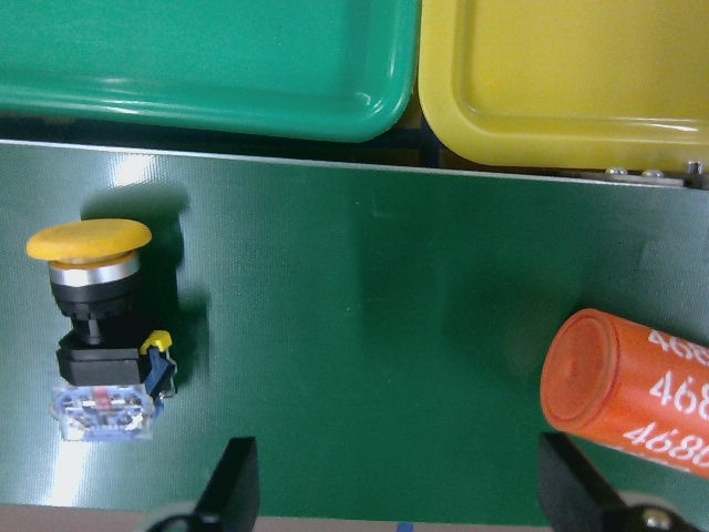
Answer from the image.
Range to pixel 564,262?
approximately 0.200 m
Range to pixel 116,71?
approximately 0.243 m
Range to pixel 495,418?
approximately 0.213 m
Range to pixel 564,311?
approximately 0.204 m
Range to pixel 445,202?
approximately 0.194 m
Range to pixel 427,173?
approximately 0.192 m
